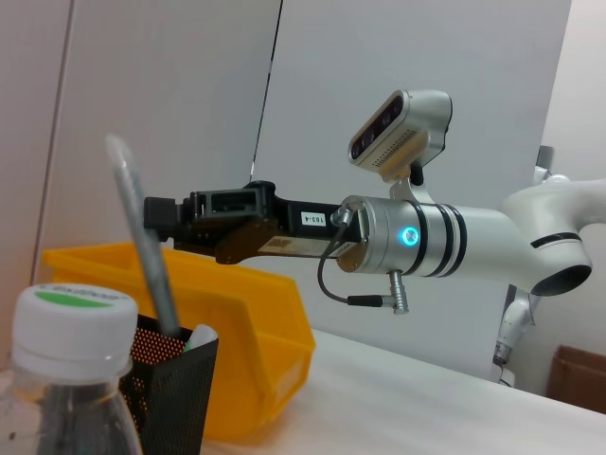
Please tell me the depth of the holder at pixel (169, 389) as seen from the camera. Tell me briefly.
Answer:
Roughly 32.4 centimeters from the viewpoint.
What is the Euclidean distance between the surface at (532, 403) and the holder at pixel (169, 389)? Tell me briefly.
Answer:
I get 53.4 centimeters.
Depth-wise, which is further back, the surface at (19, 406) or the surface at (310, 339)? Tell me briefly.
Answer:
The farther one is the surface at (310, 339).
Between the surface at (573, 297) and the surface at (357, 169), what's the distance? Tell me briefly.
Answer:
Approximately 200.4 centimeters.
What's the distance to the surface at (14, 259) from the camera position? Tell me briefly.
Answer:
About 51.2 centimeters from the camera.
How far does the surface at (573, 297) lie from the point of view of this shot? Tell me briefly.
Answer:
Its depth is about 248.8 centimeters.
